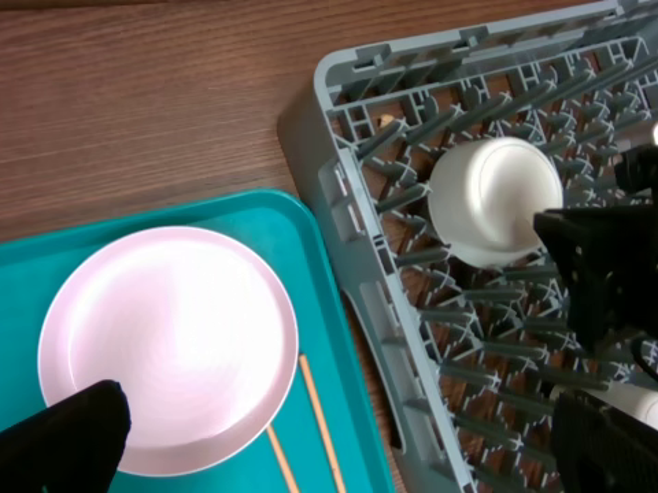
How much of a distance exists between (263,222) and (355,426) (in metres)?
0.20

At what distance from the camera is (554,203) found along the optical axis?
1.189ft

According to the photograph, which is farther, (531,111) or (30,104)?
(531,111)

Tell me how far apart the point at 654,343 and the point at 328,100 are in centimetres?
44.3

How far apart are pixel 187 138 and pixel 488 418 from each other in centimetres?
38.2

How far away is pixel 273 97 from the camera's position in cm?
41.1

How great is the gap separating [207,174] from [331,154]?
0.403 ft

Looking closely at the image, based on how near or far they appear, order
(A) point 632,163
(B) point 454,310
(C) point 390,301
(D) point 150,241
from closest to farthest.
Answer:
1. (A) point 632,163
2. (C) point 390,301
3. (D) point 150,241
4. (B) point 454,310

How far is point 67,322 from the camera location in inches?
12.97

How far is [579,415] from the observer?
0.277 ft

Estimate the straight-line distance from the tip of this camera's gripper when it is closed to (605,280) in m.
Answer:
0.22

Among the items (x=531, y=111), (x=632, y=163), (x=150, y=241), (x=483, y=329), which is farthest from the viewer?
(x=531, y=111)

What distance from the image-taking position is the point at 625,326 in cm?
26.5

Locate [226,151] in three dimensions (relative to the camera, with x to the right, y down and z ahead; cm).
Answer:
(-8.9, -8.3, 39.2)

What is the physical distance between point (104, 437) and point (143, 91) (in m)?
0.35

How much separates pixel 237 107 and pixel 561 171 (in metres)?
0.35

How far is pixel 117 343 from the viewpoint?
1.126ft

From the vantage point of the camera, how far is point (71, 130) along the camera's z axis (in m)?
0.36

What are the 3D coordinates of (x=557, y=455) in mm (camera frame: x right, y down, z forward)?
(49, 45, 93)

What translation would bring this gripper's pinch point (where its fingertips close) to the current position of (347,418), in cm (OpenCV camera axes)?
(1.5, 11.7, 29.6)

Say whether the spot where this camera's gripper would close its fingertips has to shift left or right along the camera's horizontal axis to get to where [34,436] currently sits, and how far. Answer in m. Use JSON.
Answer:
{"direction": "left", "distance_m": 0.047}

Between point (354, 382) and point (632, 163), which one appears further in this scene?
point (354, 382)

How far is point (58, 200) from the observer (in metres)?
0.35

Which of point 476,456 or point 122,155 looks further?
point 476,456

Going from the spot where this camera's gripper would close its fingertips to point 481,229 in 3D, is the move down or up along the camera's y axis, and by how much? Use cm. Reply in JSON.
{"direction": "up", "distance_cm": 4.7}

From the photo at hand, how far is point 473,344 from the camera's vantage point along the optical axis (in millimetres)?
422

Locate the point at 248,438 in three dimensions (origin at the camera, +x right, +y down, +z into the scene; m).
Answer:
(-0.062, 0.150, 0.347)
